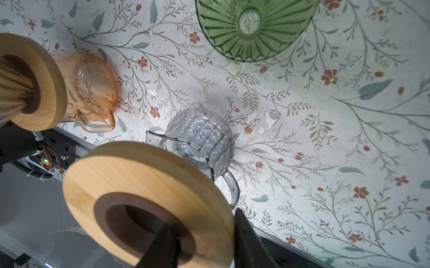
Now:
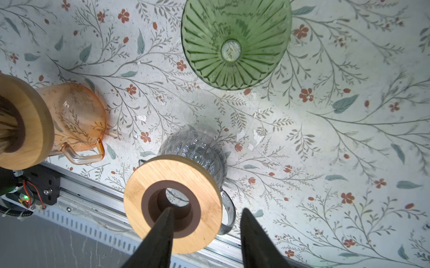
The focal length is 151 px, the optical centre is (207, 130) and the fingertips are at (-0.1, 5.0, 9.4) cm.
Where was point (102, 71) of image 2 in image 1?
[114, 41]
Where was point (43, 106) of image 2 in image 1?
[56, 70]
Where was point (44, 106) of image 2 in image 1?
[58, 71]
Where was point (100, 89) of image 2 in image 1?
[113, 60]
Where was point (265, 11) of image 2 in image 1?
out of view
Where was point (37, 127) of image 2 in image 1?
[51, 90]
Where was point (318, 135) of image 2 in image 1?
[338, 123]
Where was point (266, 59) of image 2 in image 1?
[288, 28]
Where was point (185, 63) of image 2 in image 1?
[199, 35]
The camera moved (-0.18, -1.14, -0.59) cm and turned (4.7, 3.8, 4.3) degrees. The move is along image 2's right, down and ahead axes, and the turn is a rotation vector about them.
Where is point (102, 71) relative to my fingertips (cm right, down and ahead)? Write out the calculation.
In image 1: (114, 41)
Lens distortion: small, but non-square pixels can throw off triangulation
Estimated depth ≈ 23.9 cm
Right of the camera ≈ -16.7 cm
Down from the camera ≈ -8.9 cm
Offset = (right, down, depth) - fingertips = (-16.7, -8.9, 23.9) - (-0.1, 5.0, 9.4) = (-16.6, -13.9, 14.5) cm
Between the fingers? no
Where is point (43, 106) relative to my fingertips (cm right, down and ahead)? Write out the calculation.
In image 1: (56, 70)
Lens distortion: small, but non-square pixels can throw off triangulation
Estimated depth ≈ 16.1 cm
Right of the camera ≈ -17.6 cm
Down from the camera ≈ -2.4 cm
Offset = (right, down, depth) - fingertips = (-17.6, -2.4, 16.1) - (-0.1, 5.0, 9.4) = (-17.5, -7.4, 6.7) cm
Between the fingers? no
